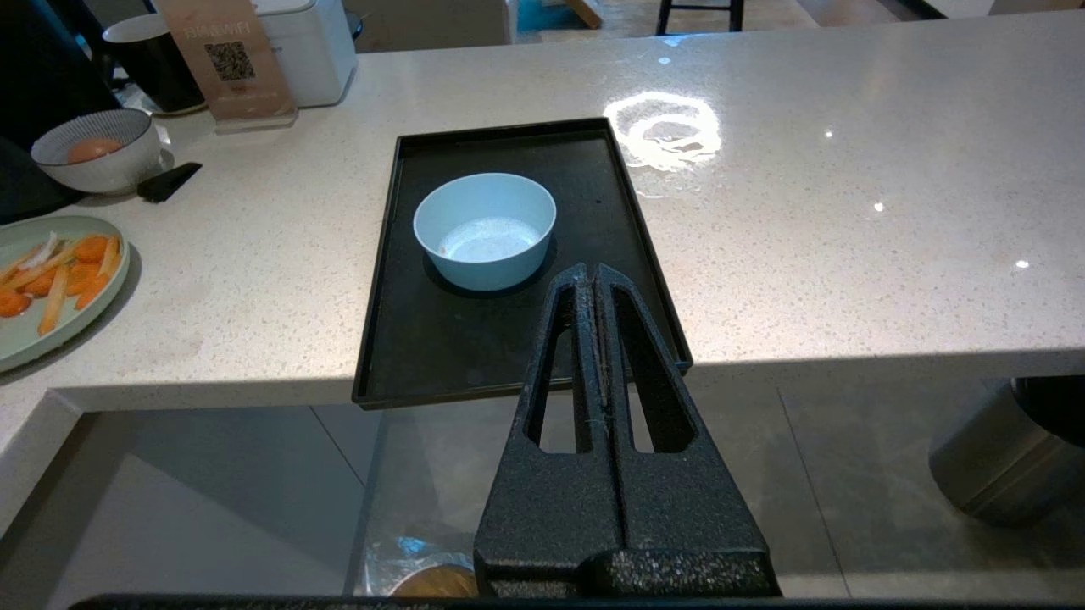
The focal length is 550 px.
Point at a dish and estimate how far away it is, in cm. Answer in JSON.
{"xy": [484, 229], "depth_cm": 52.0}
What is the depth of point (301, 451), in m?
0.87
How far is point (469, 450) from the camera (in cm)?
129.7
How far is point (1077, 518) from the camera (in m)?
1.13
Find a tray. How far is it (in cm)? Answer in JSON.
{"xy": [406, 355], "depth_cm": 42.7}
